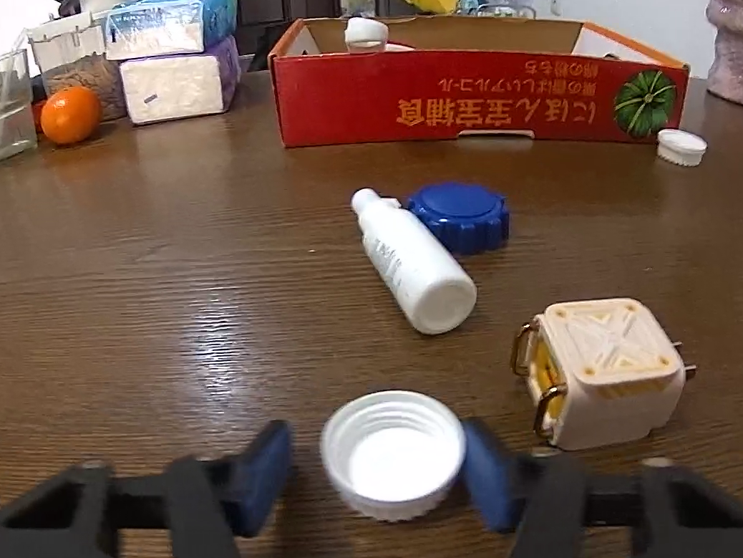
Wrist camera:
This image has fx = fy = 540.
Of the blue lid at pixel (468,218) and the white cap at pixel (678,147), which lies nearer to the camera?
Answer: the blue lid
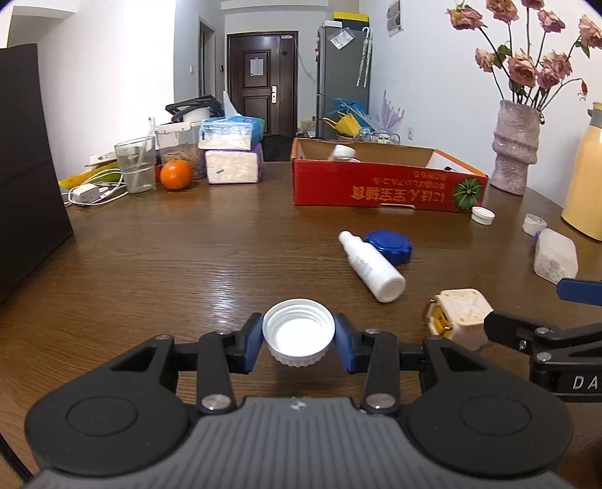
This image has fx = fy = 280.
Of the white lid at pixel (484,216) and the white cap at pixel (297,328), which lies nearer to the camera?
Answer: the white cap
